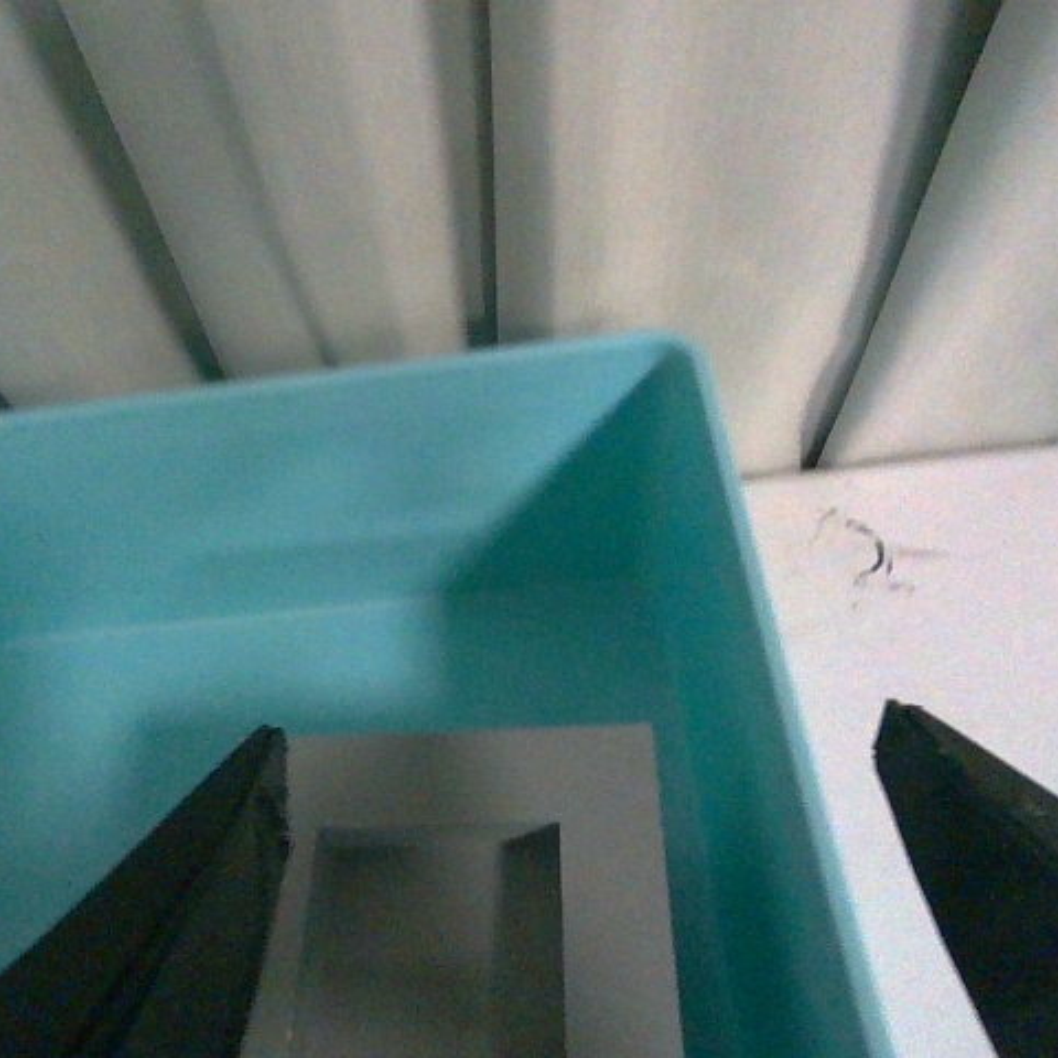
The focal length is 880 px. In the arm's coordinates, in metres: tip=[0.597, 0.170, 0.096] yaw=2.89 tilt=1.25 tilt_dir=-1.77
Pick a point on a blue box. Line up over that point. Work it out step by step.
Blue box: at (40, 611)
Where the gripper would land: (583, 951)
Offset right in the image ≈ -0.187 m
Offset up in the image ≈ 0.136 m
Image right, in the arm's axes = (cos(yaw), sin(yaw)) = (cos(2.89), sin(2.89)) = (-0.969, 0.249)
Image up, in the arm's axes = (-sin(yaw), cos(yaw)) = (-0.249, -0.969)
Move = offset right · image right + offset up · image up = -0.187 · (-0.969, 0.249) + 0.136 · (-0.249, -0.969) = (0.147, -0.178) m
Target = tip + move = (0.597, 0.170) + (0.147, -0.178) = (0.744, -0.008) m
Length of the move = √(0.147² + (-0.178)²) = 0.231 m
Already lined up (within 0.02 m)? 0.231 ≥ 0.02, so no
